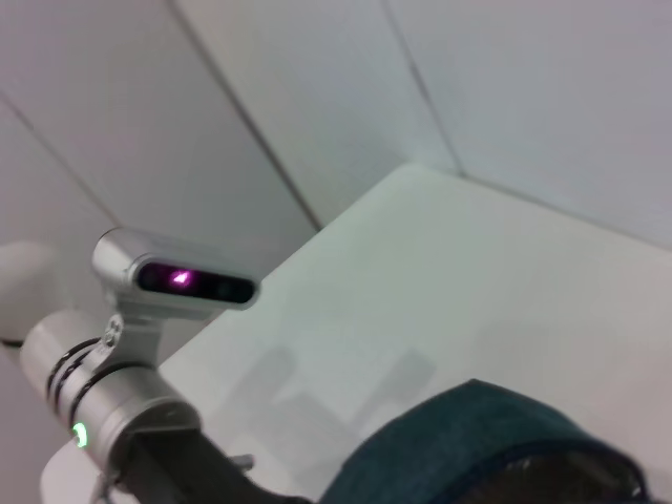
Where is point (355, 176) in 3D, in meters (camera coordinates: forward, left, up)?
(1.032, -0.020, 0.126)

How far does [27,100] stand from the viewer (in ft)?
4.218

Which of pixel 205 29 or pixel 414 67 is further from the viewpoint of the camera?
pixel 205 29

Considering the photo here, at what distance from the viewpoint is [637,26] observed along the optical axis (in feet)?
1.332

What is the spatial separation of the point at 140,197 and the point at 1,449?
0.757 m

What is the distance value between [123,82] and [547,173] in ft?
3.327

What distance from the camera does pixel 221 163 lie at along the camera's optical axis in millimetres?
1464

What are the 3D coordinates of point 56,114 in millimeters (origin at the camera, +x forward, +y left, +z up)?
(1313, 587, 286)

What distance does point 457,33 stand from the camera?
559mm

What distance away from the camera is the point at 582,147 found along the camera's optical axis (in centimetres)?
53.2

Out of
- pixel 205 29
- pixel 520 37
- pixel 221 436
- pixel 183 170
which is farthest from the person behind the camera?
pixel 183 170

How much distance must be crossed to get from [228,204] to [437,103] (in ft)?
3.032

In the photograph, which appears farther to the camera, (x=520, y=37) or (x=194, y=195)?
(x=194, y=195)

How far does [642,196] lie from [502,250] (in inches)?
5.68

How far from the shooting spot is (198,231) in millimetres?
1519

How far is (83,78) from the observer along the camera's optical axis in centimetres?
130.0

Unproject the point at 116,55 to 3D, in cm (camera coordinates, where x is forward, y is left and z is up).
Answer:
(130.1, 46.0, 40.5)

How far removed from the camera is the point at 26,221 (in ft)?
4.544

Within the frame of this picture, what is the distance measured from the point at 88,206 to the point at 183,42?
413mm

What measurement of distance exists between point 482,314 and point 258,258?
108.0cm

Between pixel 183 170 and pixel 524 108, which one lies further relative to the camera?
pixel 183 170

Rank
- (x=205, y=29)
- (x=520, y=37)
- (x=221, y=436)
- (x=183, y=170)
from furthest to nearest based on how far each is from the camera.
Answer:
(x=183, y=170), (x=205, y=29), (x=221, y=436), (x=520, y=37)

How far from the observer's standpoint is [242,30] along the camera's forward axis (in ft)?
3.284
